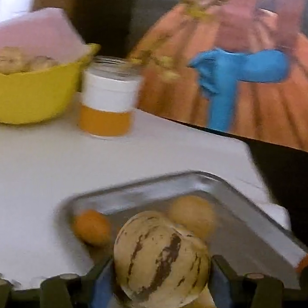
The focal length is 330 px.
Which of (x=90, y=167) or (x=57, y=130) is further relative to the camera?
(x=57, y=130)

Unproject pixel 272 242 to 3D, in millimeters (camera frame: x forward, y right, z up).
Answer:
(311, 123, -90)

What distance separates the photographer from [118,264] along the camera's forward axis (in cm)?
13.2

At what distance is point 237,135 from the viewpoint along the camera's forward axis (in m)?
0.867

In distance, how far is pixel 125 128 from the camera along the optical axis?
47.7 centimetres

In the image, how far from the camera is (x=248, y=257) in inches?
11.49

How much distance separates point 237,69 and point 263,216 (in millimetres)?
539

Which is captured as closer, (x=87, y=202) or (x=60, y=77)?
(x=87, y=202)

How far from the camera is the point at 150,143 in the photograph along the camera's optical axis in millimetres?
487

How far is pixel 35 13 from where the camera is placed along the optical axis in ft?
1.461

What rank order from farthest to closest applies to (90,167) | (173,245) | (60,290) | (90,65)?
(90,65)
(90,167)
(173,245)
(60,290)

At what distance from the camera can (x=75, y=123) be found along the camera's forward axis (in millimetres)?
498

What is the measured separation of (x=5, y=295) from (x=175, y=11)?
2.465 feet

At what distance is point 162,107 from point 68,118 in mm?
371

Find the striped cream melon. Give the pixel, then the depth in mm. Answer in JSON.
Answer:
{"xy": [162, 261], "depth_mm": 125}

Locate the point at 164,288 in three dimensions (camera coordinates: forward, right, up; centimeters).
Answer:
(12.3, 0.4, -5.4)

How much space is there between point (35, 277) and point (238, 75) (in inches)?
27.72

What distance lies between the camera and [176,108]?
835 millimetres
